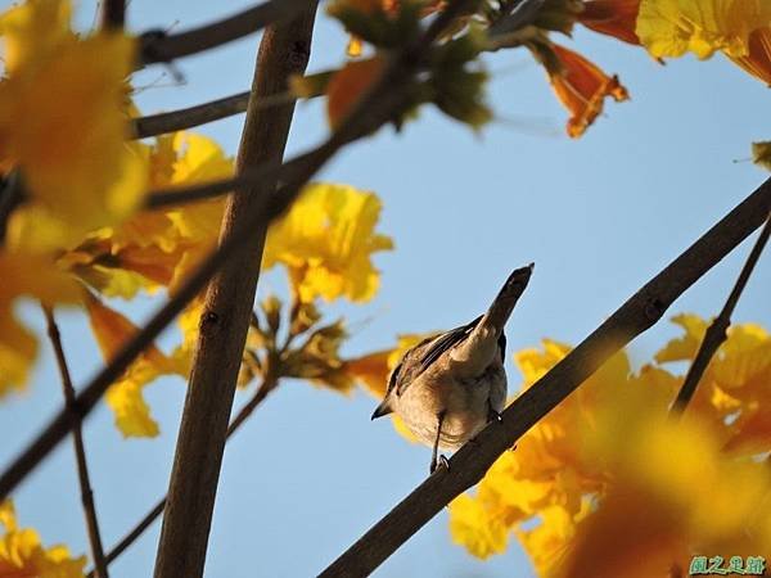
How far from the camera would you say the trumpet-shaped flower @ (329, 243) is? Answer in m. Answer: approx. 0.91 m
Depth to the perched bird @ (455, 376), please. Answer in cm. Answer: approx. 95 cm
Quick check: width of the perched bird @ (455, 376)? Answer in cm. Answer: approx. 5 cm
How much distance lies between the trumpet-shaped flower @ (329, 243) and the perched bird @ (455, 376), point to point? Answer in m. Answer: approx. 0.09 m
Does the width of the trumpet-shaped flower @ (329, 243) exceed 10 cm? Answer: no
